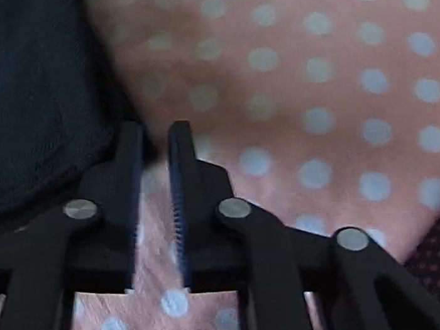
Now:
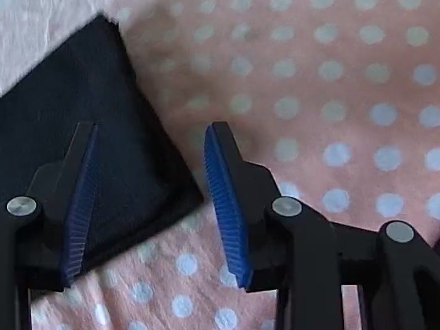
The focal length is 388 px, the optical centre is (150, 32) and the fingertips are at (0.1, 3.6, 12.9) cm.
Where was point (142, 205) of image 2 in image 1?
[77, 151]
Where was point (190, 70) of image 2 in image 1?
[153, 5]
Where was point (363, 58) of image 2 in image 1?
[355, 14]
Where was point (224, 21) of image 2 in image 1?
out of view
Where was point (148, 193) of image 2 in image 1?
[86, 136]
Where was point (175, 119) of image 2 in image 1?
[129, 60]
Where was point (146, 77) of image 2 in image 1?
[101, 10]
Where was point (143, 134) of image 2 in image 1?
[91, 73]
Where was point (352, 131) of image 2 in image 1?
[338, 95]
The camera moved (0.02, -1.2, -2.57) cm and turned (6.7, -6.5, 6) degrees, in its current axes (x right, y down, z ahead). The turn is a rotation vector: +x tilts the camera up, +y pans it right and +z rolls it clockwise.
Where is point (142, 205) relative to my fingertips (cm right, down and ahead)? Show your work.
Match in image 1: (77, 151)
Lens distortion: too large to triangulate
Depth ≈ 15.2 cm
Right of the camera ≈ -0.3 cm
Down from the camera ≈ 7.3 cm
From the fingertips = (right, down, depth) - fingertips = (-0.3, 7.3, 15.2) - (0.1, 3.6, 12.9) = (-0.4, 3.7, 2.3) cm
Between the fingers? no
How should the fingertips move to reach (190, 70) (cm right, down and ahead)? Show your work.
Match in image 1: (153, 5)
Lens distortion: small
With the camera's turn undone = (153, 5) rotated by (-6.7, 6.5, -6) degrees = (197, 48)
Disparity in y = 48 - 70 = -22 px
Pixels from centre = 48 - 32 = 16 px
Depth = (focal length * move down - pixels from centre * move ahead) / disparity = (388 * (-1.2) - 16 * (-2.57)) / (-22) = (-465.6 - (-41.12)) / (-22) = -424.48 / (-22) = 19.3 cm
Right of the camera = (x - centre x) * depth / focal length = (190 - 150) * 19.3 / 388 = 2.0 cm
Down from the camera = (y - centre y) * depth / focal length = (70 - 32) * 19.3 / 388 = 1.9 cm
From the fingertips = (right, down, depth) - fingertips = (2.0, 1.9, 19.3) - (0.1, 3.6, 12.9) = (1.9, -1.7, 6.4) cm
Between the fingers? no
